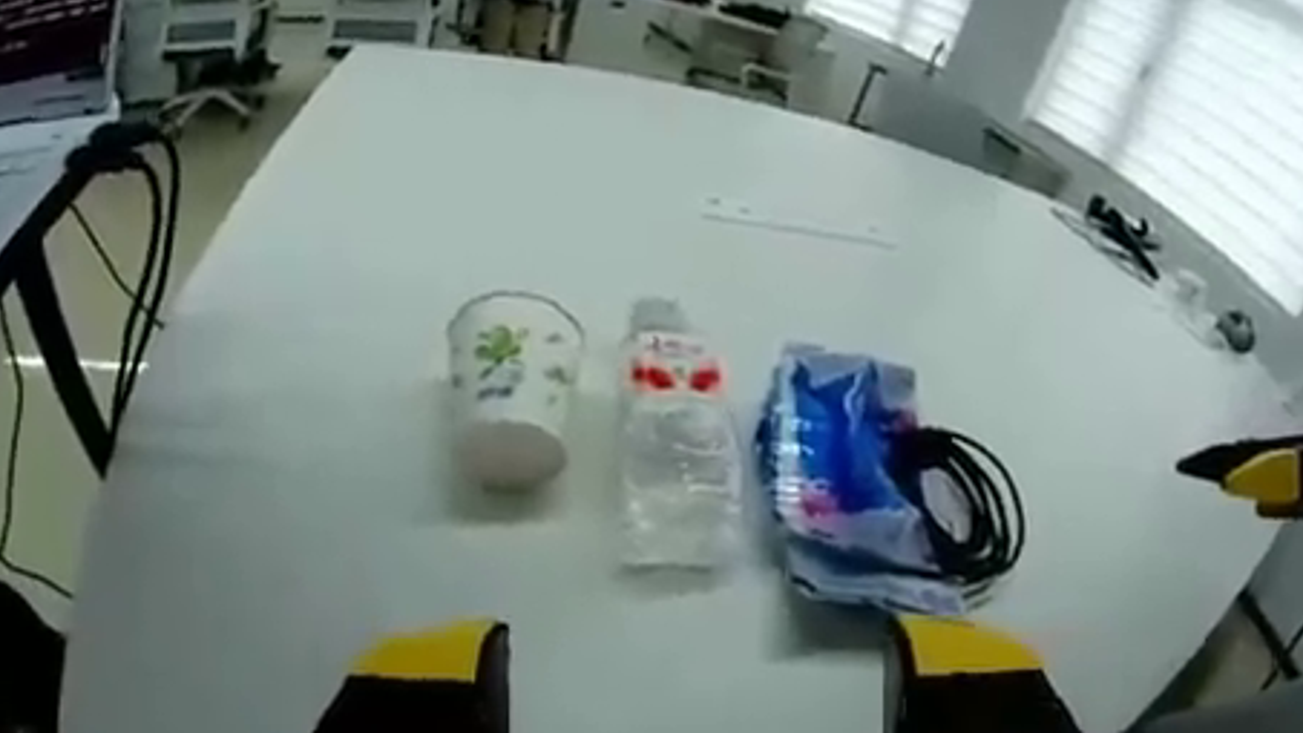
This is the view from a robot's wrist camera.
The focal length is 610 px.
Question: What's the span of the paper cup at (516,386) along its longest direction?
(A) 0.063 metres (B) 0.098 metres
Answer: B

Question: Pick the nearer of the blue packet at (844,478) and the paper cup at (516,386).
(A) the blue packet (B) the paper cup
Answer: B

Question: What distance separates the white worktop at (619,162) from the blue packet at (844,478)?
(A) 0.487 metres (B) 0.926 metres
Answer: A

